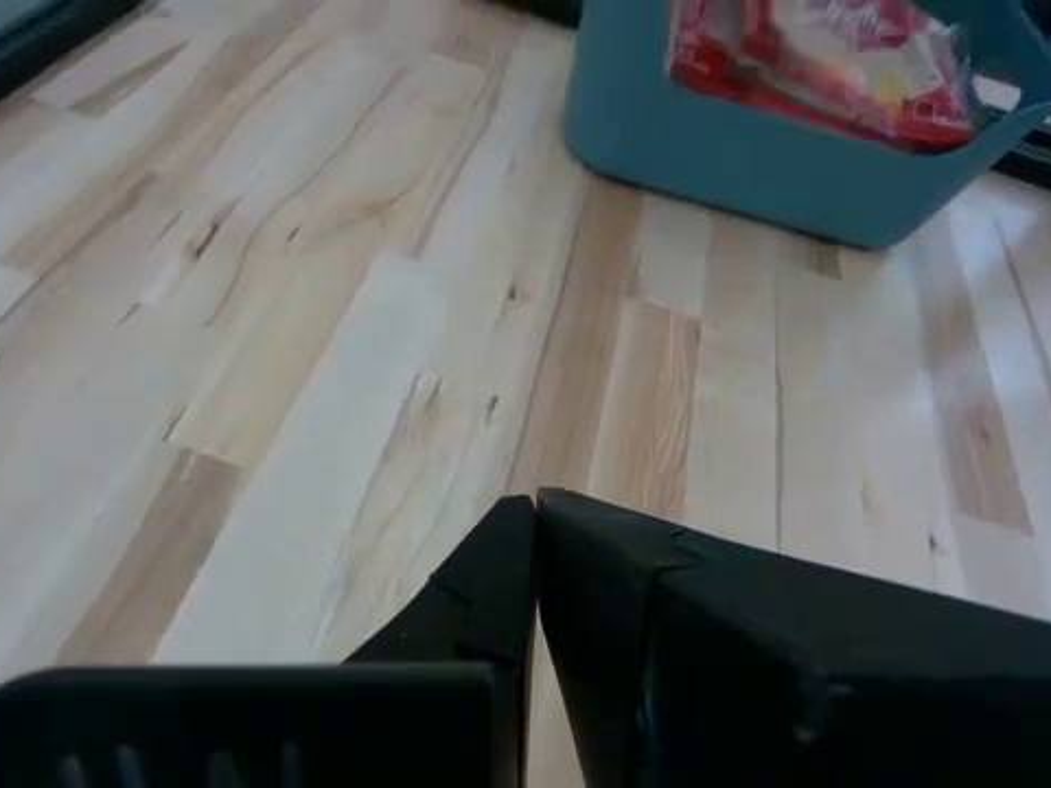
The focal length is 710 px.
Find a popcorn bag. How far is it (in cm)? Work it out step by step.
Location: (846, 64)
Opposite edges: (671, 76), (968, 76)
Apparent size = 968 - 671 = 297 px
Physical size ~ 16.7 cm
Distance from the camera = focal length * physical size / apparent size = 710 * 16.7 / 297 = 39.9 cm
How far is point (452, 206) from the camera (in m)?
0.404
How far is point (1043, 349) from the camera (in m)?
0.426
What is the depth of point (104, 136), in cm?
38.0
